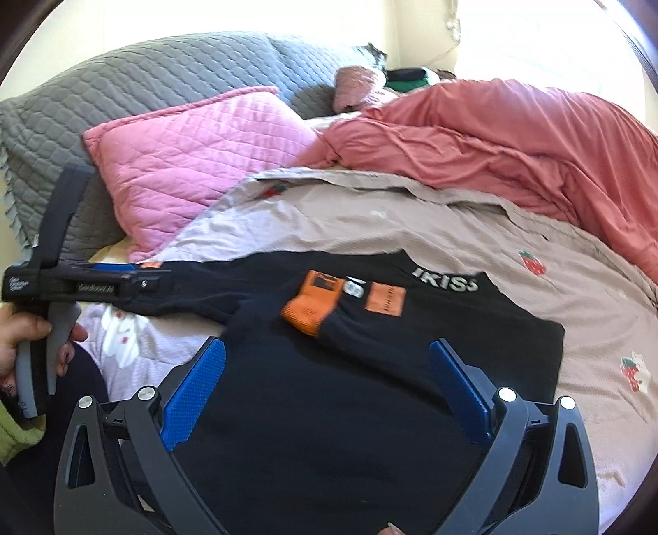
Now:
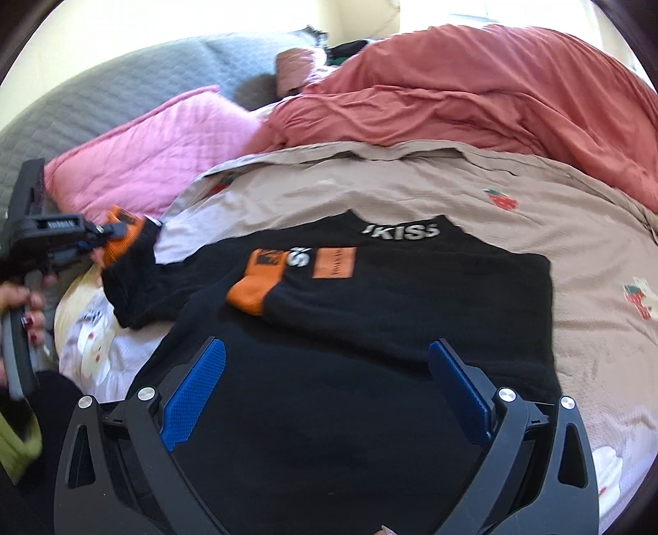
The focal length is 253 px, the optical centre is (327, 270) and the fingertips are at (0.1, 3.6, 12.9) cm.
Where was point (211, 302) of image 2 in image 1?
[263, 313]
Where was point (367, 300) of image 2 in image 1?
[411, 340]
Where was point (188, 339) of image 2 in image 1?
[238, 346]
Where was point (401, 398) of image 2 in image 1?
[428, 427]
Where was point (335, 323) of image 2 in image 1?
[384, 356]
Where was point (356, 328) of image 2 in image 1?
[401, 363]
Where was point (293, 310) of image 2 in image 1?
[345, 336]
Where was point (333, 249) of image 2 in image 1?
[386, 286]
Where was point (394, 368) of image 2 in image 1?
[426, 401]
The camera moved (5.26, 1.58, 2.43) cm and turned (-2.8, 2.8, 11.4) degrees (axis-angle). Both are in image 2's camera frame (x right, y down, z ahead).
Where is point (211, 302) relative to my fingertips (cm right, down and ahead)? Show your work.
In image 1: (263, 313)
Lens distortion: too large to triangulate
Estimated depth ≈ 26.6 cm
Right of the camera ≈ -13.3 cm
Down from the camera ≈ 3.6 cm
From the fingertips = (right, down, depth) - fingertips = (-13.3, 3.6, 26.6) - (0.1, 3.6, 12.9) = (-13.4, 0.0, 13.7) cm
Between the fingers? no
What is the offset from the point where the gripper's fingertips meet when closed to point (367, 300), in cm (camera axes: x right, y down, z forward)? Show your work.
In image 1: (411, 340)
Lens distortion: too large to triangulate
Estimated depth ≈ 24.0 cm
Right of the camera = (x - centre x) * depth / focal length = (367 - 327) * 24.0 / 253 = 3.8 cm
Down from the camera = (y - centre y) * depth / focal length = (300 - 270) * 24.0 / 253 = 2.8 cm
From the fingertips = (right, down, depth) - fingertips = (3.8, 2.8, 24.0) - (0.1, 3.6, 12.9) = (3.7, -0.8, 11.1) cm
Between the fingers? no
